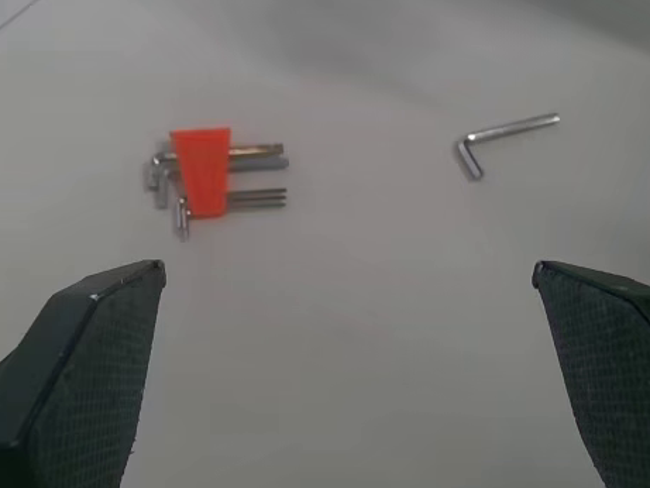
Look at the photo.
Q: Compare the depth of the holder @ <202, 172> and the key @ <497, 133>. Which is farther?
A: It would be the key.
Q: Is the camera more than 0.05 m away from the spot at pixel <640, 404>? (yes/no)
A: Yes.
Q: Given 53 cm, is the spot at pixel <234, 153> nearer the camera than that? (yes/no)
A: Yes.
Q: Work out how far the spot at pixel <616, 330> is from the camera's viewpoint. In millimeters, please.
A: That's 80 mm.
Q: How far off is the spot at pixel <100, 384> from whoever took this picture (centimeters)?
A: Estimated at 7.2 cm.
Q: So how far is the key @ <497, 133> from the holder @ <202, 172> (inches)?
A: Approximately 6.2 in.
